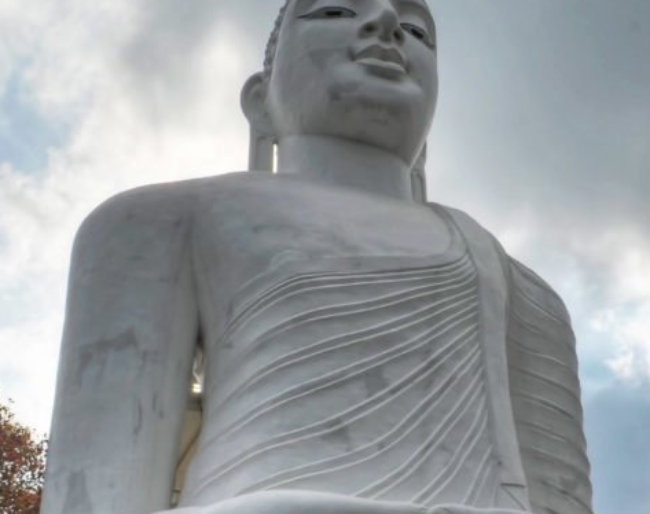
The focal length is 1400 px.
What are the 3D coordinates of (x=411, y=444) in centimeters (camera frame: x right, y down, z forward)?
(33, 71, 528)

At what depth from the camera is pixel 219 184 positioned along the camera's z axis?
607 centimetres

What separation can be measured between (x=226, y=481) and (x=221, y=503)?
46 cm

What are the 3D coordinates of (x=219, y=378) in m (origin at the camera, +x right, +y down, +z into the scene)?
(-0.42, 0.49, 5.60)

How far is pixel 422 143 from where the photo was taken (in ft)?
22.8

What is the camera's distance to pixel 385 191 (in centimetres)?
659

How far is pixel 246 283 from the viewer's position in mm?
5697

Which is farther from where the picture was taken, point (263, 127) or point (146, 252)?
point (263, 127)

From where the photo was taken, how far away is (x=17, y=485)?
12.9 meters

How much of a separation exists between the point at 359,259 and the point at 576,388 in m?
1.31

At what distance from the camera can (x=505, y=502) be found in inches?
207

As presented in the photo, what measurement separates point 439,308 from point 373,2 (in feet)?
5.64

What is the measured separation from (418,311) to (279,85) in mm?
1591

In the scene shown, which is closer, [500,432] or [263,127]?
[500,432]

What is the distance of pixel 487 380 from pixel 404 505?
1132mm

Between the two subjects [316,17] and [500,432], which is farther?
[316,17]

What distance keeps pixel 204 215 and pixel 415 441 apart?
1.36 m

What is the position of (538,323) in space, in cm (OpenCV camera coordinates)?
(97, 30, 636)

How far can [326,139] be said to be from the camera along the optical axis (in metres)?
6.63

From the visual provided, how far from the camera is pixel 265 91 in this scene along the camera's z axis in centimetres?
720

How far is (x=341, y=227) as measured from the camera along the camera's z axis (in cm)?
596
